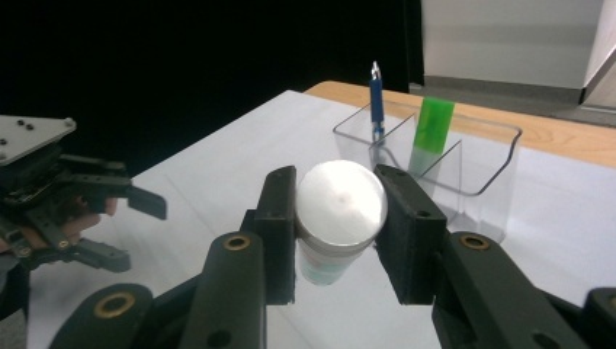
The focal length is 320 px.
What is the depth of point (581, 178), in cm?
28.6
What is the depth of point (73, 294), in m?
0.345
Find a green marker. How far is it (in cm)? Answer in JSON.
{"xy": [435, 122], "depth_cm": 24.1}
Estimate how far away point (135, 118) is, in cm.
107.9
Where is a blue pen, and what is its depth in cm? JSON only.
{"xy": [377, 98], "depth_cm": 28.3}
